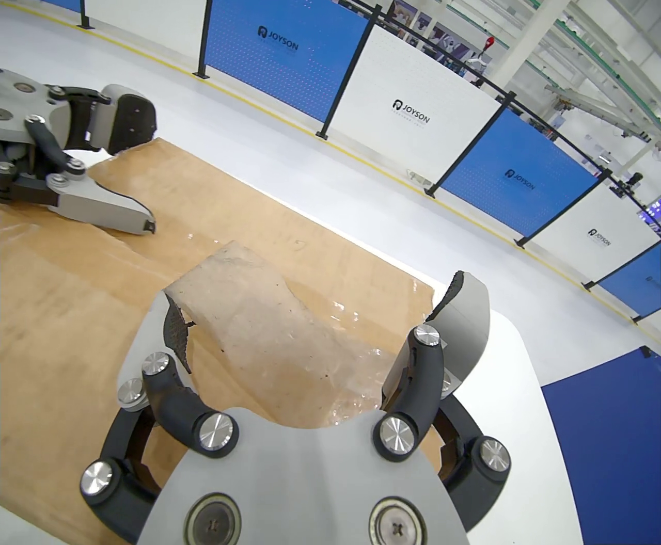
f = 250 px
Q1. What's the range from the camera to the spot at pixel <562, 255> (centimeters)? Leave out the unit.
A1. 329

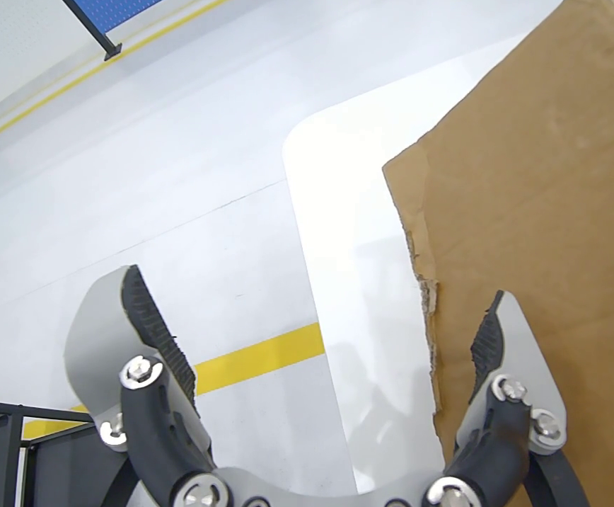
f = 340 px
Q2. What's the range from the camera to the spot at pixel <10, 199> (centimeters)? Leave out the unit.
A2. 194

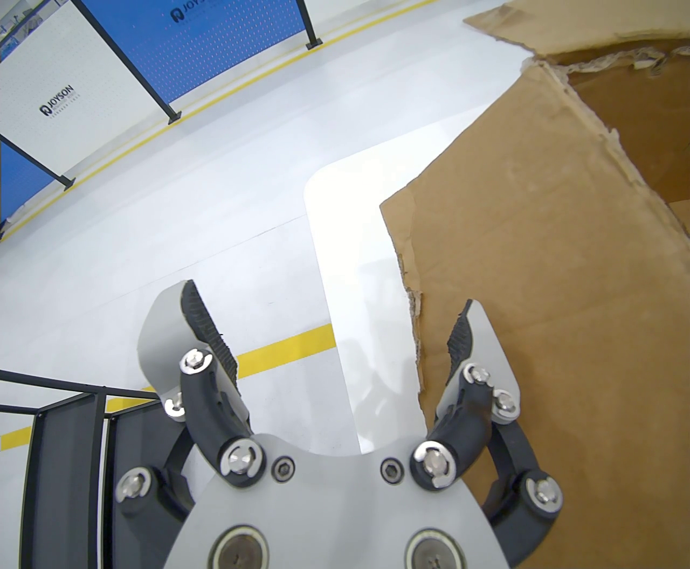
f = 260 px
Q3. What's the range from the camera to the spot at pixel <157, 121> (centimeters)? Leave out the unit.
A3. 232

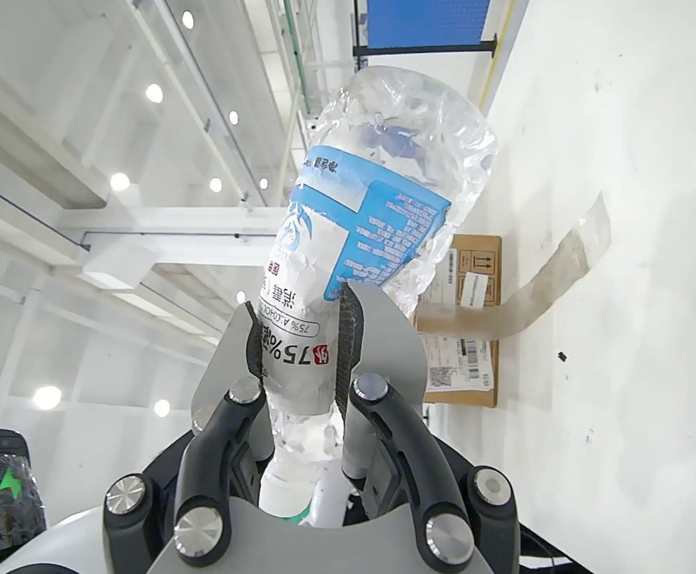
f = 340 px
Q4. What's the range from the camera to the spot at pixel <595, 375> (centimeters)? Leave out the unit.
A4. 26

